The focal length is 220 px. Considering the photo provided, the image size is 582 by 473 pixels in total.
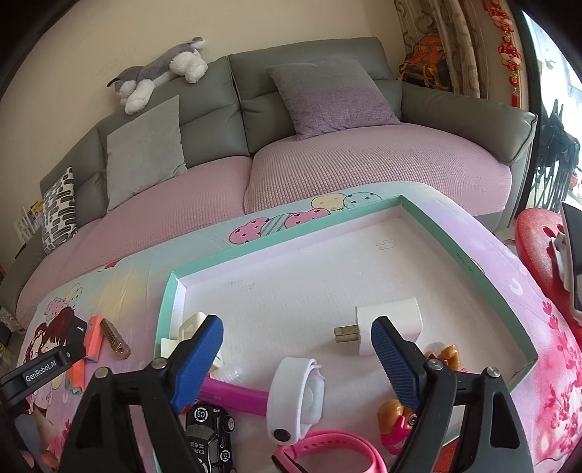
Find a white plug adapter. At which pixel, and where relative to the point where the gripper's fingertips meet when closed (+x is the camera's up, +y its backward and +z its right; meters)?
(405, 314), offset (0.000, 0.004, 0.068)

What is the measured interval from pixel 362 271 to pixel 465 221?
0.561 feet

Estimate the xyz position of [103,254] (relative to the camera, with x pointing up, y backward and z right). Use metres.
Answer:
(0.007, -0.426, -0.502)

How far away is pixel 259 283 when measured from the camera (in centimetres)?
22.9

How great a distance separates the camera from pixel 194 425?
0.364ft

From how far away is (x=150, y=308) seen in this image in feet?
0.795

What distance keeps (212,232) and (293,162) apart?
0.278 meters

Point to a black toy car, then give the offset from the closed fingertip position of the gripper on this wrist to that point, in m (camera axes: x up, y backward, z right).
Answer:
[209,437], offset (-0.083, 0.025, -0.058)

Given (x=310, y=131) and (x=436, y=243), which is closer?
(x=436, y=243)

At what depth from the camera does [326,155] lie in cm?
48.7

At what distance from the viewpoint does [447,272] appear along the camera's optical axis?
18.2 cm

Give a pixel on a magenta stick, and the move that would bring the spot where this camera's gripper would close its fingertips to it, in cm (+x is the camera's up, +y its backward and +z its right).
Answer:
(233, 395), offset (-5.9, -0.1, -4.4)

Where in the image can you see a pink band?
[327, 451]

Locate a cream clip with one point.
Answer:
[182, 335]

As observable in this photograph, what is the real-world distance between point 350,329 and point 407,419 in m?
0.073

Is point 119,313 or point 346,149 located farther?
point 346,149

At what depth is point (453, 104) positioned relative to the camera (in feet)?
1.782

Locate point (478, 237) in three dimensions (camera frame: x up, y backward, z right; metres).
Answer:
(0.024, -0.203, 0.222)

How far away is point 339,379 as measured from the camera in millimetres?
143

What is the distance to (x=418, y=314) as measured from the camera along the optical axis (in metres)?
0.122

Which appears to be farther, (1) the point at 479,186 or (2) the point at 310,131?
(2) the point at 310,131

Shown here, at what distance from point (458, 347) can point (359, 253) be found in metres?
0.137

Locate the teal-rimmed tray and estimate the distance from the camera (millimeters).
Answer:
(276,237), 241 millimeters
